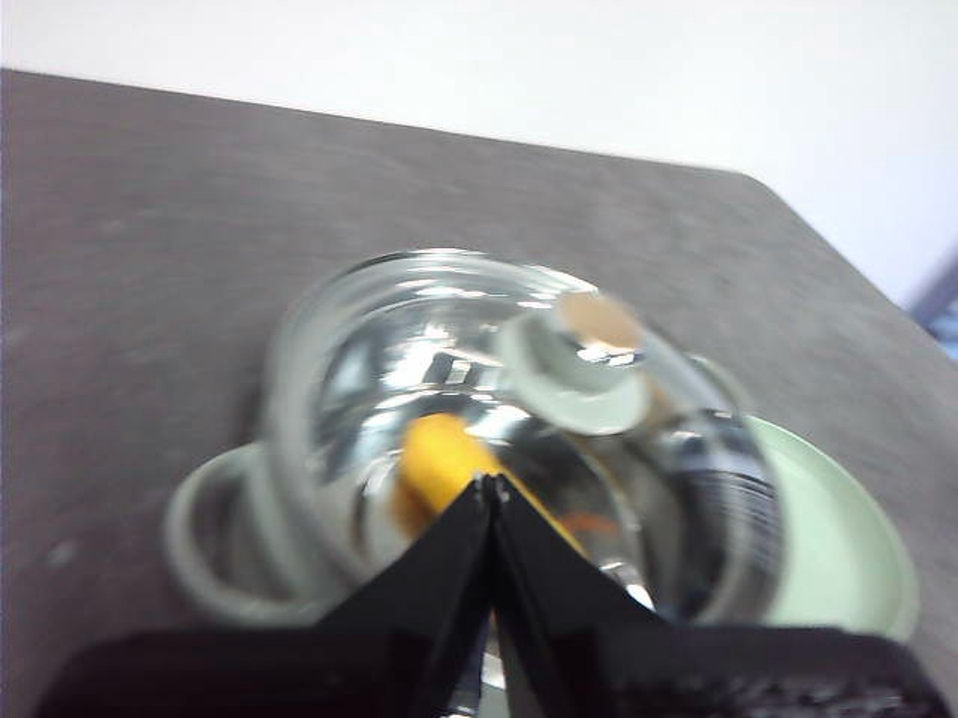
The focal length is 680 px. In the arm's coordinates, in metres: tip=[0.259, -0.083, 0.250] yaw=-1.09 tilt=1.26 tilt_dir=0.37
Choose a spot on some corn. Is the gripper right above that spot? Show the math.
Corn: pixel (437, 465)
Spot straight below the gripper: below the image
Offset right in the image: about 0.015 m
Offset up in the image: about 0.111 m
Image right, in the arm's axes = (cos(yaw), sin(yaw)) = (cos(-1.09), sin(-1.09)) = (0.462, -0.887)
Image up, in the arm's axes = (-sin(yaw), cos(yaw)) = (0.887, 0.462)
Move = offset right * image right + offset up * image up = 0.015 * (0.462, -0.887) + 0.111 * (0.887, 0.462) = (0.105, 0.038) m
Target = tip + move = (0.259, -0.083) + (0.105, 0.038) = (0.364, -0.045) m
Distance to move = sqrt(0.105^2 + 0.038^2) = 0.112 m
Lined up (within 0.02 m)? 0.112 >= 0.02, so no
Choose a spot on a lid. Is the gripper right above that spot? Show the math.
Lid: pixel (451, 361)
Spot straight below the gripper: below the image
Offset right in the image: about 0.024 m
Offset up in the image: about 0.214 m
Image right, in the arm's axes = (cos(yaw), sin(yaw)) = (cos(-1.09), sin(-1.09)) = (0.462, -0.887)
Image up, in the arm's axes = (-sin(yaw), cos(yaw)) = (0.887, 0.462)
Move = offset right * image right + offset up * image up = 0.024 * (0.462, -0.887) + 0.214 * (0.887, 0.462) = (0.201, 0.078) m
Target = tip + move = (0.259, -0.083) + (0.201, 0.078) = (0.460, -0.005) m
Distance to move = sqrt(0.201^2 + 0.078^2) = 0.216 m
Lined up (within 0.02 m)? 0.216 >= 0.02, so no
